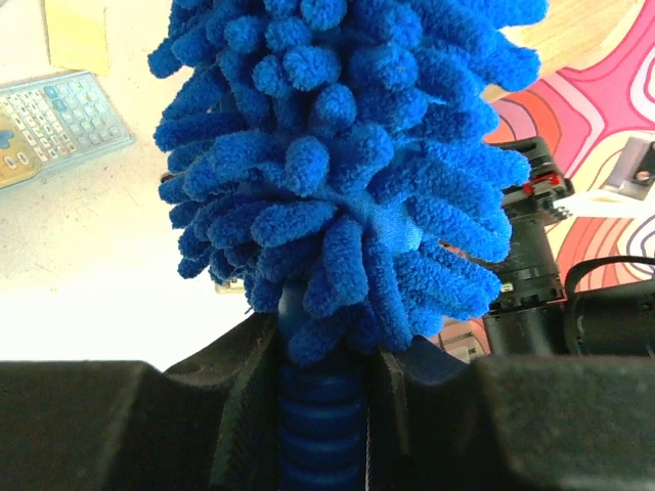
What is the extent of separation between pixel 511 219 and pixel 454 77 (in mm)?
196

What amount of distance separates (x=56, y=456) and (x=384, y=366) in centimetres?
6.0

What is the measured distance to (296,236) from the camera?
0.090 m

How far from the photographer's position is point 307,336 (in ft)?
0.307

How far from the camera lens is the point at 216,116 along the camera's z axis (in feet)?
0.311

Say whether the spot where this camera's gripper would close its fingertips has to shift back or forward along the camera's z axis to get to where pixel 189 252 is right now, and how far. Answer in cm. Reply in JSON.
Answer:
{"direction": "back", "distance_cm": 3.8}

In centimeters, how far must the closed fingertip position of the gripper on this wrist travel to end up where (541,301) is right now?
17.4

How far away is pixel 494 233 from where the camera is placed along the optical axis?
0.095 m

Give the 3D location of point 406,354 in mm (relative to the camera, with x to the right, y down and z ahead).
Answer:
(17, 24, 86)

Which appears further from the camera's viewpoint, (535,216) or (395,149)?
(535,216)

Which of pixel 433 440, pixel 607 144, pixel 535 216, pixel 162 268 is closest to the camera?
pixel 433 440

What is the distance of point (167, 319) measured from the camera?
1.356ft

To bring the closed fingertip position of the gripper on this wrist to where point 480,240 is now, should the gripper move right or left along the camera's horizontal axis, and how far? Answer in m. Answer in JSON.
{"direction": "right", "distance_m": 0.037}

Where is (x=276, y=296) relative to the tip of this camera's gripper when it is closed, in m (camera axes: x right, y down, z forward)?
(-0.011, -0.005, -0.046)

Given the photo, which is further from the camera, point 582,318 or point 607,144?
point 607,144

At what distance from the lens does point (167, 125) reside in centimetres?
9.7

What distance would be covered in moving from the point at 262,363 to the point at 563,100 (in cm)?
68.0

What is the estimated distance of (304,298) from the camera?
9.4cm

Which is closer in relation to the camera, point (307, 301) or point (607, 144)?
point (307, 301)

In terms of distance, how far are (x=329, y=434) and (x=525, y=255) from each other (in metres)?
0.212

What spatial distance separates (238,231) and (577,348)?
21.0 centimetres

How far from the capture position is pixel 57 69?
39.2cm

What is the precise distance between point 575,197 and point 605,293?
6.1cm

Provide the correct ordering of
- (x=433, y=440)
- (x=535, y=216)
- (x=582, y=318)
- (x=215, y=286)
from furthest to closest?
(x=215, y=286), (x=535, y=216), (x=582, y=318), (x=433, y=440)

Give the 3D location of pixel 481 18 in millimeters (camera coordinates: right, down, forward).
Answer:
(32, -47, 83)

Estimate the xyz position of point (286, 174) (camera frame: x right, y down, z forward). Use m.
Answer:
(-0.009, -0.015, 0.086)

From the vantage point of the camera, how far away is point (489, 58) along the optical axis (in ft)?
0.280
